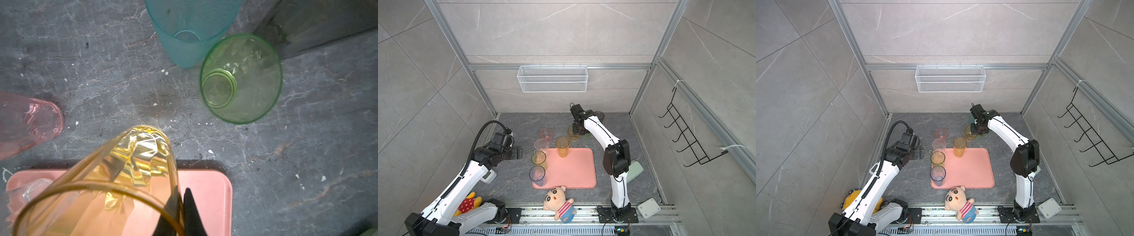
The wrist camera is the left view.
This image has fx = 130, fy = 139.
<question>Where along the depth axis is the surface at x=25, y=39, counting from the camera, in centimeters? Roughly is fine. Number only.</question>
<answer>22</answer>
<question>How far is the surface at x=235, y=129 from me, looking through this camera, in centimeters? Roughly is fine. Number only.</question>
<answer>23</answer>
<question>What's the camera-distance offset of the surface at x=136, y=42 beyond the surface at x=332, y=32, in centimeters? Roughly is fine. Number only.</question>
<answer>10</answer>
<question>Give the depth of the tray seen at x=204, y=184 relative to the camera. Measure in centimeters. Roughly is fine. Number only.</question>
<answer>23</answer>
